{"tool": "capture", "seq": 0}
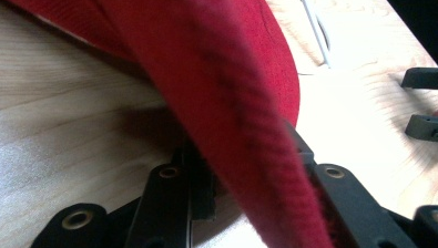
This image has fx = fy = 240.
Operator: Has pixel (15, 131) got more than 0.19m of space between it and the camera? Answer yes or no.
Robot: No
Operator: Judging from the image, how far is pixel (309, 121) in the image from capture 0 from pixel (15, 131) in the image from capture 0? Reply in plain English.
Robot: Estimated: 0.164m.
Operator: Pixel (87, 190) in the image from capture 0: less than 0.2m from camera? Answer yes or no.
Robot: Yes
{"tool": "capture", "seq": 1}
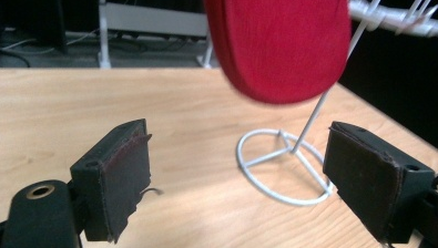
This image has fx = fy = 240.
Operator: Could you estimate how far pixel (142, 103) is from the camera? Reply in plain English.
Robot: Approximately 0.368m.
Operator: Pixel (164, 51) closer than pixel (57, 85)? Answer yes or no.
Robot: No
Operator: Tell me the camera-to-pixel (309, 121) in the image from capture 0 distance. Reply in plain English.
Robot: 0.172m from the camera.
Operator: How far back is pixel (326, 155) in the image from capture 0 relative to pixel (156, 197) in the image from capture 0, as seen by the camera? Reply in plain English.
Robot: Just about 0.101m.
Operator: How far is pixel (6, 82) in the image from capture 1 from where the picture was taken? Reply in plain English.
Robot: Its depth is about 0.331m.
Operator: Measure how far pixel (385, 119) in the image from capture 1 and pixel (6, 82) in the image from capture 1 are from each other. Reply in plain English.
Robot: 0.710m
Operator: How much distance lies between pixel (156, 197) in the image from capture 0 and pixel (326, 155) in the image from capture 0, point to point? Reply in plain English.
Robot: Just about 0.135m.
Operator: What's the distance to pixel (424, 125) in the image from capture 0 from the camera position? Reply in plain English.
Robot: Roughly 0.219m.
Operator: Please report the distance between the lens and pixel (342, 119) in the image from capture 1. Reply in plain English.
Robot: Its depth is about 0.491m.
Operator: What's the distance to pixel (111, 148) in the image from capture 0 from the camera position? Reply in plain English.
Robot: 0.100m, roughly.
